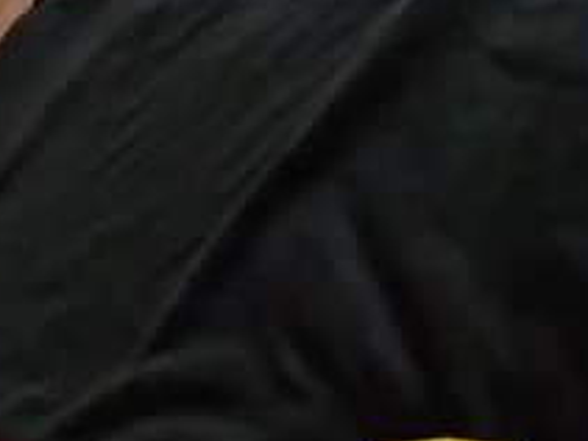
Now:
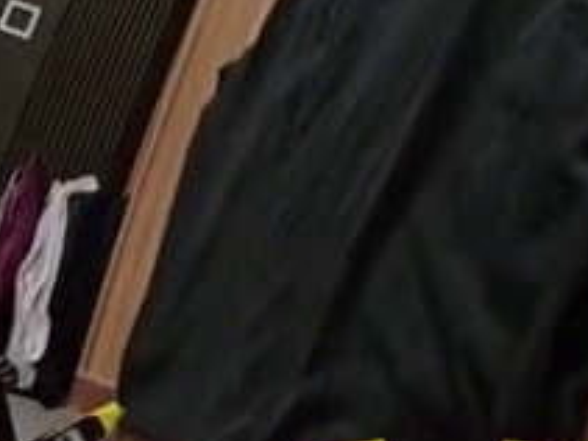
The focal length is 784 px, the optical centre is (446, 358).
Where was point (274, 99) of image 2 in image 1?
[122, 21]
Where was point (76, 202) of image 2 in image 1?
out of view
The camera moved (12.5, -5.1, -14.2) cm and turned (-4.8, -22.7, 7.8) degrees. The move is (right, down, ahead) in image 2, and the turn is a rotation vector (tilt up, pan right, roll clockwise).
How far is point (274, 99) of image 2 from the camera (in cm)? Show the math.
Same point in image 1: (122, 21)
Lens distortion: too large to triangulate
Depth by eye ~ 86.8 cm
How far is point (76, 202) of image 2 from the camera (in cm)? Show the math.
Same point in image 1: out of view, so can't triangulate
Depth by eye ~ 159.9 cm
